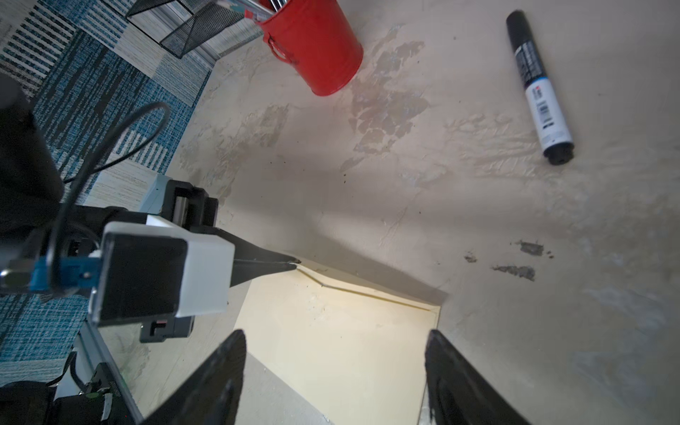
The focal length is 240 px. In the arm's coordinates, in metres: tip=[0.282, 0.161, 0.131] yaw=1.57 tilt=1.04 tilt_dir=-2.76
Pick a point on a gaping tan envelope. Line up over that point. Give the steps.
Gaping tan envelope: at (338, 337)
Going straight down, the gripper lands at: (422, 344)
Gap right in the image ≈ -0.076 m
Gap up in the image ≈ 0.005 m
Image right, in the arm's axes = (cos(yaw), sin(yaw)) = (cos(1.57), sin(1.57)) = (0.001, 1.000)
Image up, in the arm's axes = (-sin(yaw), cos(yaw)) = (-1.000, 0.001)
Move = gap right × image right + gap up × image up = -0.076 × (0.001, 1.000) + 0.005 × (-1.000, 0.001) = (-0.005, -0.076) m
New position = tip + move = (0.282, 0.161) + (-0.005, -0.076) = (0.277, 0.085) m
Length of the move = √((-0.005)² + (-0.076)²) = 0.076 m
Lined up before the move (within 0.02 m)? 0.076 ≥ 0.02, so no
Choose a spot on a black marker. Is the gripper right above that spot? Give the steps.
Black marker: at (546, 112)
Going straight down, the gripper lands at: (422, 344)
Gap right in the image ≈ 0.120 m
Gap up in the image ≈ 0.145 m
Image right, in the arm's axes = (cos(yaw), sin(yaw)) = (cos(1.57), sin(1.57)) = (0.001, 1.000)
Image up, in the arm's axes = (-sin(yaw), cos(yaw)) = (-1.000, 0.001)
Move = gap right × image right + gap up × image up = 0.120 × (0.001, 1.000) + 0.145 × (-1.000, 0.001) = (-0.145, 0.120) m
New position = tip + move = (0.282, 0.161) + (-0.145, 0.120) = (0.137, 0.281) m
Length of the move = √((-0.145)² + 0.120²) = 0.188 m
Lined up (within 0.02 m)? 0.188 ≥ 0.02, so no
